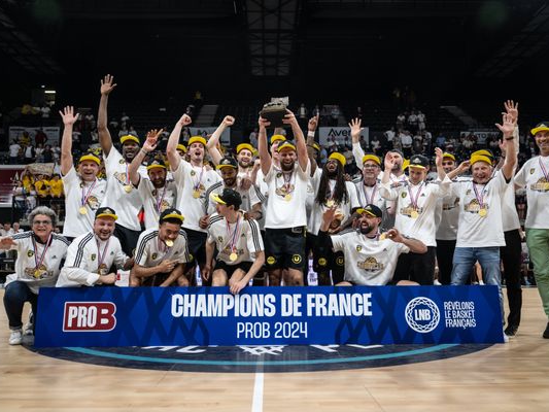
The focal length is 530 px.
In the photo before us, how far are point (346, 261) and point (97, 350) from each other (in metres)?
2.78

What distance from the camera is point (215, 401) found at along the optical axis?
3.43 metres

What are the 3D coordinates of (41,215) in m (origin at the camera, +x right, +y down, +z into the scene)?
(-2.52, 0.11, 5.73)

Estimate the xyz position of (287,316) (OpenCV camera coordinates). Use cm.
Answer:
(14, 111, 530)

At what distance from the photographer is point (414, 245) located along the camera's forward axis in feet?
18.4

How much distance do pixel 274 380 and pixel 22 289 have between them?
3256mm

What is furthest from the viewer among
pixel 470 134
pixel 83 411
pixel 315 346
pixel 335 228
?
pixel 470 134

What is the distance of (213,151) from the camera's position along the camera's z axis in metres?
7.28

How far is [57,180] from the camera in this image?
623 inches

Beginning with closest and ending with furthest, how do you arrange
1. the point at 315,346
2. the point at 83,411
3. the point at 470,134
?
1. the point at 83,411
2. the point at 315,346
3. the point at 470,134

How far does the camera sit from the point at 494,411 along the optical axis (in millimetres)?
3186

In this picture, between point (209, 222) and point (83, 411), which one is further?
point (209, 222)

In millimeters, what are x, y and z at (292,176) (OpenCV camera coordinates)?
(203, -339, 6085)

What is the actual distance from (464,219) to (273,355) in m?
2.69

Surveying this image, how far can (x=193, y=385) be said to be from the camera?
3821mm

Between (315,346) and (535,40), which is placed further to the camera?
(535,40)

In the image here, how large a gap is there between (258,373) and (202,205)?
104 inches

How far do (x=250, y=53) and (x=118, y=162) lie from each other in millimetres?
21165

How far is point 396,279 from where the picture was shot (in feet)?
20.4

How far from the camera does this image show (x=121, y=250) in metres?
5.84

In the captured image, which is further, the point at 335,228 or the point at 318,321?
the point at 335,228

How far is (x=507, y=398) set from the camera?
3.48m

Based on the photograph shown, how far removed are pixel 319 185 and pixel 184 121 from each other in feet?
6.11
